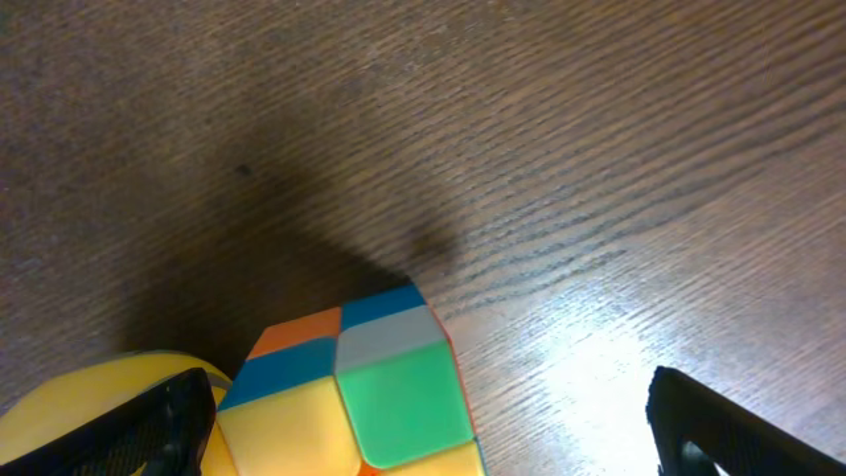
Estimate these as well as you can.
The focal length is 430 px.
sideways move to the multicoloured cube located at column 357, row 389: Left by 1.2cm
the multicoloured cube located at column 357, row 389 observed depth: 8.5cm
